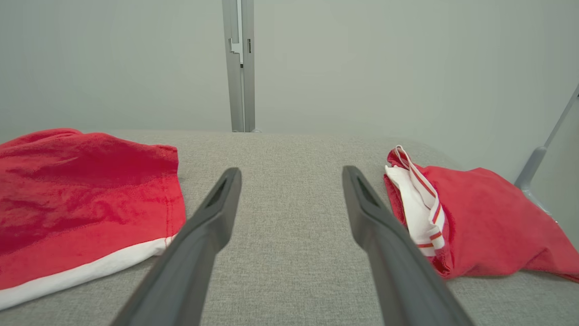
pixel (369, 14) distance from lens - 24.9 in
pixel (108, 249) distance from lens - 8.7 in
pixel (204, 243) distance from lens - 2.9 in
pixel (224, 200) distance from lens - 3.4 in
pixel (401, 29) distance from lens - 25.6 in
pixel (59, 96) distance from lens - 27.7 in
